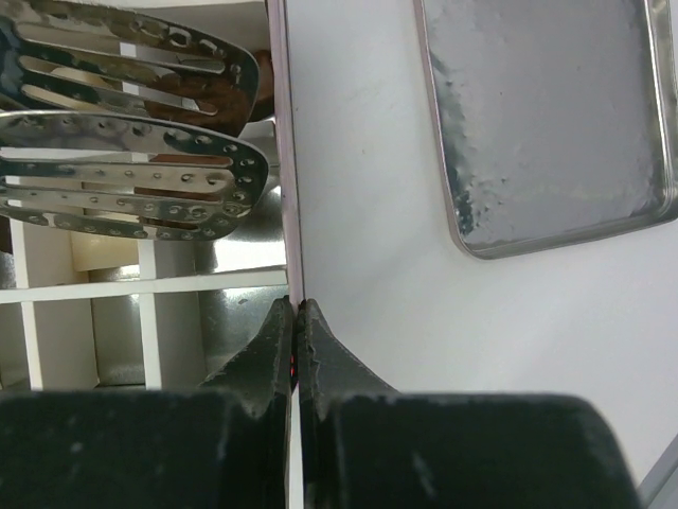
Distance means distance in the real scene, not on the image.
### How far from the spot at pixel (111, 142) is the spot at pixel (443, 110)? A rough figure will do. Use a full sentence.
The segment joining the spot at pixel (443, 110) and the spot at pixel (111, 142) has a length of 210 mm.

### Distance from camera to the spot at pixel (111, 142): does it exceed 300 mm? True or false?
false

### Let me check the distance from the spot at pixel (511, 382) to the spot at pixel (475, 124). A rough figure will do. Use a full sentence.
Measured in 3D, the distance from the spot at pixel (511, 382) to the spot at pixel (475, 124) is 163 mm.

### distance from camera to the spot at pixel (430, 216)? A rough figure will do. Use a full sentence.
From the lens, the spot at pixel (430, 216) is about 279 mm away.

### If I'm looking through this camera, how far away is the spot at pixel (361, 142)? A rough figure will do. Use a full sentence.
The estimated depth of the spot at pixel (361, 142) from the camera is 264 mm.

### Which one is farther, camera-wise: the spot at pixel (662, 51) or the spot at pixel (443, 110)? Use a full sentence.
Between the spot at pixel (662, 51) and the spot at pixel (443, 110), the one lying at greater depth is the spot at pixel (662, 51).

### Say the depth of the spot at pixel (475, 124). A rough figure will do. Use a full sentence.
From the lens, the spot at pixel (475, 124) is about 286 mm away.

